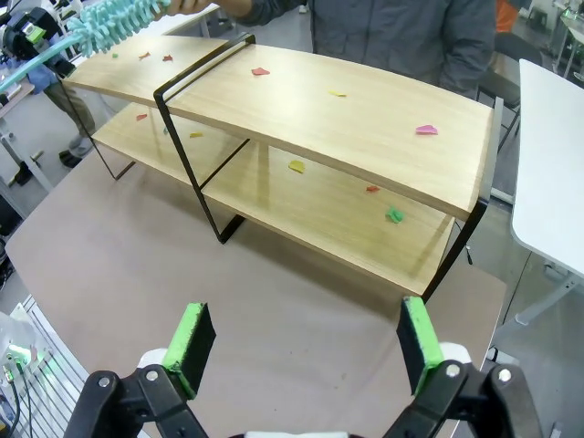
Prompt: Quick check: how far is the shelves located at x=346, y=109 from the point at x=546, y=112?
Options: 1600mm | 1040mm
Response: 1040mm

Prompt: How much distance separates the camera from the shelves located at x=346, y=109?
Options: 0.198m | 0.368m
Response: 0.368m

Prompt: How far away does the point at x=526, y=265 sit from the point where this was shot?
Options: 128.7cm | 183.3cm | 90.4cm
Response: 128.7cm

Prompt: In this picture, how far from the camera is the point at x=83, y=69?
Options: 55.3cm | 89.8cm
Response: 55.3cm

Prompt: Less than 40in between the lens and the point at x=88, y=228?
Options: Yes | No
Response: Yes

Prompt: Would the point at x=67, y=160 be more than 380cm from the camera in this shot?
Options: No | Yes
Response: No

